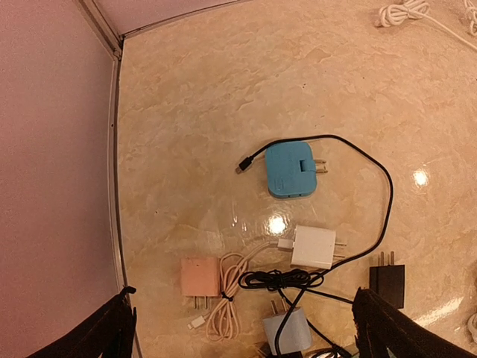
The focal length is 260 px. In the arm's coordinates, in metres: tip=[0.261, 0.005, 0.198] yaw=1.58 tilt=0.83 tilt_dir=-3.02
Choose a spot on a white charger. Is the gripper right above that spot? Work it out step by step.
White charger: pixel (313, 247)
Where the gripper would land: (264, 289)
Offset right in the picture ≈ 0.052 m
Offset up in the picture ≈ 0.040 m
Picture right, in the arm's axes = (cos(yaw), sin(yaw)) = (cos(1.58), sin(1.58)) = (-0.009, 1.000)
Picture up, in the arm's axes = (-sin(yaw), cos(yaw)) = (-1.000, -0.009)
Move = offset right × picture right + offset up × picture up = 0.052 × (-0.009, 1.000) + 0.040 × (-1.000, -0.009) = (-0.040, 0.052) m
New position = tip + move = (0.261, 0.005) + (-0.040, 0.052) = (0.221, 0.057) m
Length of the move = √((-0.040)² + 0.052²) = 0.066 m
Lined up (within 0.02 m)? 0.066 ≥ 0.02, so no
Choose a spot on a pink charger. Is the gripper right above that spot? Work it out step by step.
Pink charger: pixel (199, 277)
Where the gripper would land: (264, 289)
Offset right in the picture ≈ -0.067 m
Offset up in the picture ≈ 0.014 m
Picture right, in the arm's axes = (cos(yaw), sin(yaw)) = (cos(1.58), sin(1.58)) = (-0.009, 1.000)
Picture up, in the arm's axes = (-sin(yaw), cos(yaw)) = (-1.000, -0.009)
Move = offset right × picture right + offset up × picture up = -0.067 × (-0.009, 1.000) + 0.014 × (-1.000, -0.009) = (-0.013, -0.067) m
New position = tip + move = (0.261, 0.005) + (-0.013, -0.067) = (0.248, -0.062) m
Length of the move = √((-0.013)² + (-0.067)²) = 0.068 m
Lined up (within 0.02 m)? 0.068 ≥ 0.02, so no
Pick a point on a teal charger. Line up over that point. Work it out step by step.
Teal charger: pixel (290, 169)
Where the gripper would land: (264, 289)
Offset right in the picture ≈ 0.036 m
Offset up in the picture ≈ 0.131 m
Picture right, in the arm's axes = (cos(yaw), sin(yaw)) = (cos(1.58), sin(1.58)) = (-0.009, 1.000)
Picture up, in the arm's axes = (-sin(yaw), cos(yaw)) = (-1.000, -0.009)
Move = offset right × picture right + offset up × picture up = 0.036 × (-0.009, 1.000) + 0.131 × (-1.000, -0.009) = (-0.131, 0.035) m
New position = tip + move = (0.261, 0.005) + (-0.131, 0.035) = (0.130, 0.040) m
Length of the move = √((-0.131)² + 0.035²) = 0.136 m
Lined up to begin with (within 0.02 m)? 0.136 ≥ 0.02, so no
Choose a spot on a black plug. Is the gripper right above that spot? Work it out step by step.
Black plug: pixel (387, 277)
Where the gripper would land: (264, 289)
Offset right in the picture ≈ 0.132 m
Offset up in the picture ≈ -0.001 m
Picture right, in the arm's axes = (cos(yaw), sin(yaw)) = (cos(1.58), sin(1.58)) = (-0.009, 1.000)
Picture up, in the arm's axes = (-sin(yaw), cos(yaw)) = (-1.000, -0.009)
Move = offset right × picture right + offset up × picture up = 0.132 × (-0.009, 1.000) + (-0.001) × (-1.000, -0.009) = (0.000, 0.132) m
New position = tip + move = (0.261, 0.005) + (0.000, 0.132) = (0.261, 0.137) m
Length of the move = √(0.000² + 0.132²) = 0.132 m
Lined up (within 0.02 m)? 0.132 ≥ 0.02, so no
